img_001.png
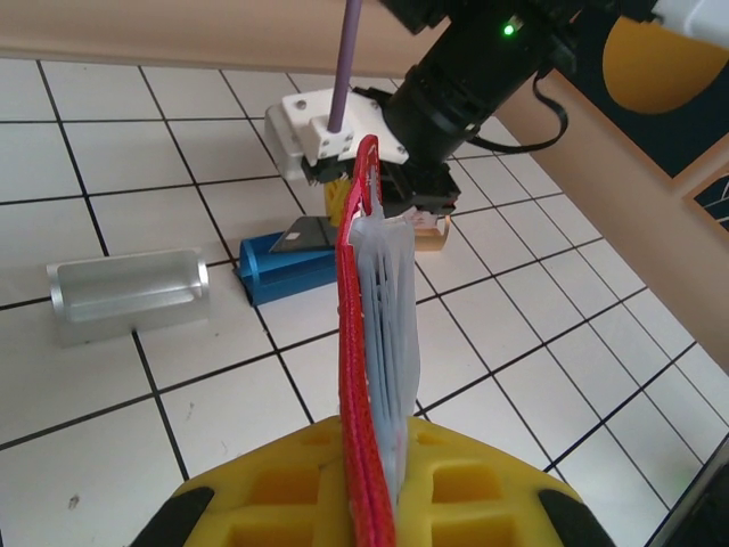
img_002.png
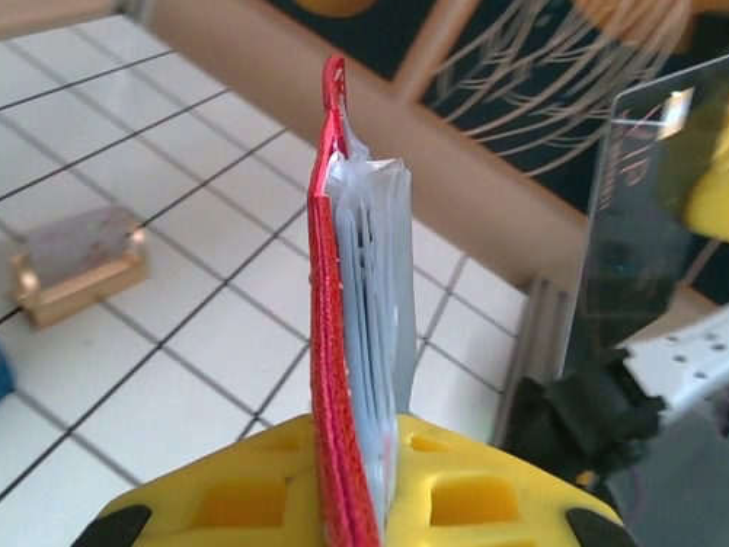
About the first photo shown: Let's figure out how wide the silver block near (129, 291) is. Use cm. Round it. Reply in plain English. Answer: The width across the silver block near (129, 291) works out to 6 cm.
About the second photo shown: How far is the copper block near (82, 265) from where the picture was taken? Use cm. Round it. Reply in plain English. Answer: Looking through the camera, the copper block near (82, 265) is about 47 cm away.
